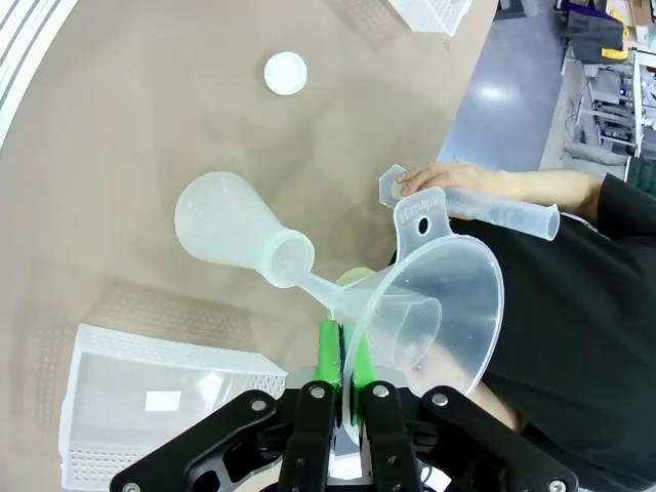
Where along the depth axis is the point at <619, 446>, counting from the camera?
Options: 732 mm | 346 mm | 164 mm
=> 346 mm
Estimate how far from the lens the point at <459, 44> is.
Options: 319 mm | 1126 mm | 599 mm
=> 599 mm
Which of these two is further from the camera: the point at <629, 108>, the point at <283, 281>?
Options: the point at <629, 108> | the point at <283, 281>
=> the point at <629, 108>
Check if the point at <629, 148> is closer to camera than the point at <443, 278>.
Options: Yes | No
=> No
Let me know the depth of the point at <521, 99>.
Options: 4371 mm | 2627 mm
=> 2627 mm
